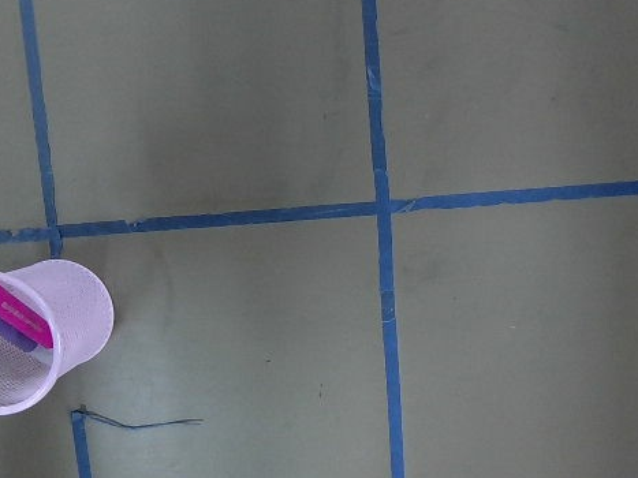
**Question:** In this picture, how far from the camera is the point at (108, 22), in mm? Just the number.
**Answer:** 462

**Question:** Say the depth of the point at (559, 93). Use mm. Just the number.
**Answer:** 452

**Question:** Report the depth value at the point at (392, 264). Use mm. Just the number.
**Answer:** 469

**Question:** How far is the point at (618, 310) from me, looking through this camera, in mm? Just the number.
**Answer:** 464

**Question:** Estimate the distance between the camera and the point at (517, 168). Use mm. Just the number.
**Answer:** 458

**Question:** How far back from the lens is the point at (355, 395), in mm? Just the number.
**Answer:** 479

**Question:** Where along the depth axis is the point at (381, 378), counting from the camera, in mm? Just the number.
**Answer:** 477

